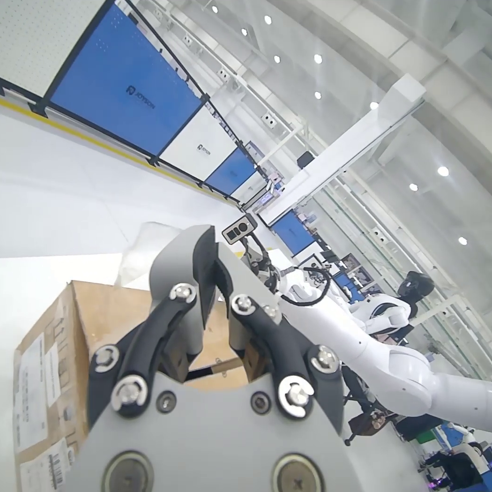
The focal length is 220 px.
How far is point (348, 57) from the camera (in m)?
6.060
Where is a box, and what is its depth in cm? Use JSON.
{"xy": [73, 336], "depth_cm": 18.7}
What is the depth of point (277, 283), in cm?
40.5
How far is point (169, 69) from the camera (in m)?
2.257
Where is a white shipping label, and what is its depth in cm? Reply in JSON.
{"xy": [50, 363], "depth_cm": 19.7}
